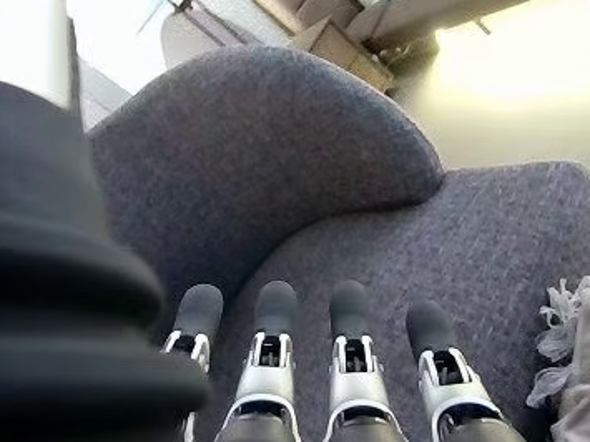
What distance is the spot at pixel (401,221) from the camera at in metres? 0.610
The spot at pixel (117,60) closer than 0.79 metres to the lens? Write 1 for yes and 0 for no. 0
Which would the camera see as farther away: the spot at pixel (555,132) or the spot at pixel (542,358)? spot at pixel (555,132)
